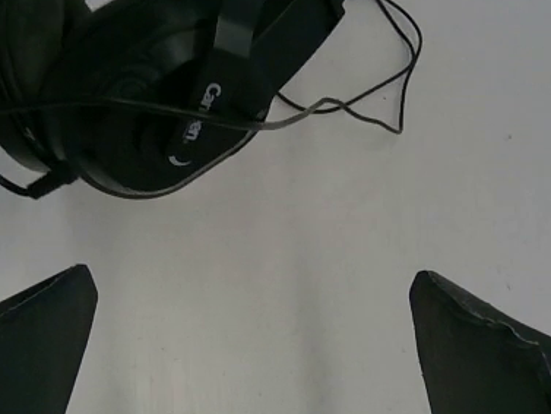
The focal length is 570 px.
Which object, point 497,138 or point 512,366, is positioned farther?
point 497,138

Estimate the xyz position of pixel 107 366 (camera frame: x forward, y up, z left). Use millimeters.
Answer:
(352, -99, 104)

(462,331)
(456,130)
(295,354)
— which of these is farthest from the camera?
(456,130)

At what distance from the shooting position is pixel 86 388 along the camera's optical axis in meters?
0.344

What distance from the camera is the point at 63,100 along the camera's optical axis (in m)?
0.197

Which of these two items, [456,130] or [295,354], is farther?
[456,130]

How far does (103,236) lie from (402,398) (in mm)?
243

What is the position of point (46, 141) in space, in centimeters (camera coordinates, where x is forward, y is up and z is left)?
(21.2, 2.4, 8.5)

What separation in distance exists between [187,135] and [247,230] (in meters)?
0.219

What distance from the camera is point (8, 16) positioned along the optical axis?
0.705 feet

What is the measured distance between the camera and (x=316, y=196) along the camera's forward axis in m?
0.450

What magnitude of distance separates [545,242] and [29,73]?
0.466 meters

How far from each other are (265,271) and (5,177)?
18.5cm

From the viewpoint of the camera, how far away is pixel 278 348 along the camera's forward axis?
39.6 cm

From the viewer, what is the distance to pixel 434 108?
0.527 metres

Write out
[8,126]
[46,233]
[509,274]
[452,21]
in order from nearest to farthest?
[8,126] → [46,233] → [509,274] → [452,21]

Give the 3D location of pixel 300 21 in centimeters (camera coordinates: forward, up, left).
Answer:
(21.1, 6.8, -0.9)

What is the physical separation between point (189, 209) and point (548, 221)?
1.113ft

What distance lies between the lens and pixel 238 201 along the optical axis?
42.4cm

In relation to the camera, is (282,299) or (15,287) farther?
(282,299)

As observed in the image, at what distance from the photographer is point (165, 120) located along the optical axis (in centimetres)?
20.1

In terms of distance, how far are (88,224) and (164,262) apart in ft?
0.183

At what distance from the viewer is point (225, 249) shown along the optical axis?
40.7 centimetres
